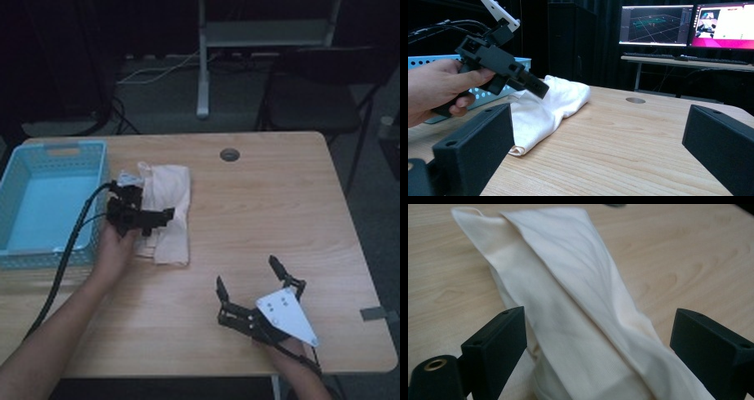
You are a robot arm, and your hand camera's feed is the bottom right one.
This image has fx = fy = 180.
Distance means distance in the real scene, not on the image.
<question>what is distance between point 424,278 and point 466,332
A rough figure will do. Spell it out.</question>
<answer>Seventy millimetres</answer>
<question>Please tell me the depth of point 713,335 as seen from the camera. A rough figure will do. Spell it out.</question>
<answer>Sixty-six millimetres</answer>
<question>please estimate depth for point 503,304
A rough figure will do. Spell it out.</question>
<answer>One hundred forty-eight millimetres</answer>
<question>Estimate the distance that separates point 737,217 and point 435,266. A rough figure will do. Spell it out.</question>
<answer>Four hundred fifty-three millimetres</answer>
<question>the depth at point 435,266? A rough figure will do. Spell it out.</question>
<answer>One hundred sixty-two millimetres</answer>
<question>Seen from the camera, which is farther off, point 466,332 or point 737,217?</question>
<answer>Point 737,217</answer>
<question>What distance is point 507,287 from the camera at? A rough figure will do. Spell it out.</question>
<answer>One hundred forty-one millimetres</answer>
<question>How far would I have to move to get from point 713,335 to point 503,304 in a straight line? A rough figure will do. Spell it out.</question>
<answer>One hundred forty-one millimetres</answer>
